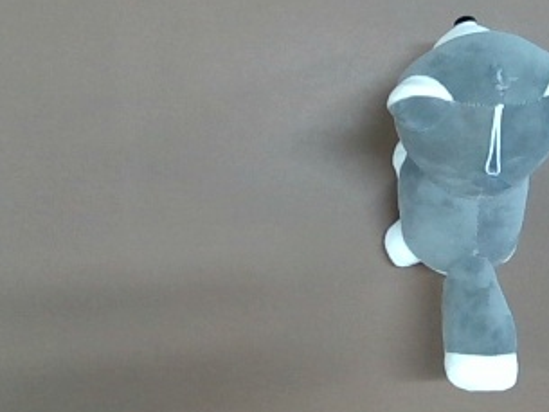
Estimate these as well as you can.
depth at the surface at column 485, row 22: 59.0 cm
depth of the surface at column 38, row 294: 61.4 cm
camera-to-surface at column 17, row 206 distance: 61.1 cm
lens-to-surface at column 324, row 337 distance: 60.9 cm
the surface at column 528, row 9 range from camera: 58.8 cm
distance from the surface at column 38, row 294 to the surface at column 287, row 241: 22.1 cm
